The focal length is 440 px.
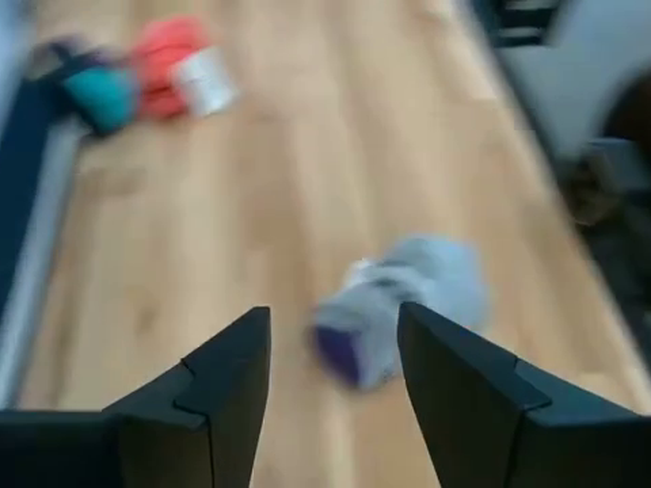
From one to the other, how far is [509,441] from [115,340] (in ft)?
0.943

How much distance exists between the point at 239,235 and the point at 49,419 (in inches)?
11.90

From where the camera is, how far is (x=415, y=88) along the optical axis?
404 millimetres

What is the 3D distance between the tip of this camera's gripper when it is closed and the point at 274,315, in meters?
0.195

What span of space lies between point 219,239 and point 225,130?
0.367 ft

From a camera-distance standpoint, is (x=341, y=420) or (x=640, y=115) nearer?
(x=341, y=420)

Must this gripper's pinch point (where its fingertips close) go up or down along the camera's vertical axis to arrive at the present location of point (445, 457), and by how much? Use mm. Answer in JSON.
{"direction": "down", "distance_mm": 20}

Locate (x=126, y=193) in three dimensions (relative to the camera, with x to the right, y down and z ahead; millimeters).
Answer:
(-165, -42, 355)

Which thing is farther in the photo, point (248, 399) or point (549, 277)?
point (549, 277)

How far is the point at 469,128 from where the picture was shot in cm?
37.9

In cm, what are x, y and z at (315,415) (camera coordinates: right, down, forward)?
(-0.7, 10.4, 26.6)

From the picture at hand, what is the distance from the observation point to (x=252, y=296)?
306 mm

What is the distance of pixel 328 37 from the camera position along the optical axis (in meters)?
0.446

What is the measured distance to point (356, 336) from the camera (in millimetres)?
257

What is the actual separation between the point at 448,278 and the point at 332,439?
0.389 feet

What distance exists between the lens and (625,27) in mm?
1492

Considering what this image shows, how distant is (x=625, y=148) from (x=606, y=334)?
12.0cm

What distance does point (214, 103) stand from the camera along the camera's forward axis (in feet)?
1.306

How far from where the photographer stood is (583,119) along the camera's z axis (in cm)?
130.0

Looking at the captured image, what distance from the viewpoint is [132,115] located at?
399mm

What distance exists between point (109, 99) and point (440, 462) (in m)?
0.392

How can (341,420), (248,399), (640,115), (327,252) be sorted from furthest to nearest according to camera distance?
(640,115)
(327,252)
(341,420)
(248,399)

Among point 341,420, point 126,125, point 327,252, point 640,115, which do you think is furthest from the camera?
point 640,115

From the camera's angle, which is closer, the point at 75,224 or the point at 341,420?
the point at 341,420

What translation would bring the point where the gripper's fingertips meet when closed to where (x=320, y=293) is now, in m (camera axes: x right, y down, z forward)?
(-0.008, 0.014, 0.197)

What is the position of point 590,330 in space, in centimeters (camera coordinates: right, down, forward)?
(17.0, 5.5, 29.0)

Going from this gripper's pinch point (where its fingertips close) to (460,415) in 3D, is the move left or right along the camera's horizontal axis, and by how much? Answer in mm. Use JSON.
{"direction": "right", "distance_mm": 20}
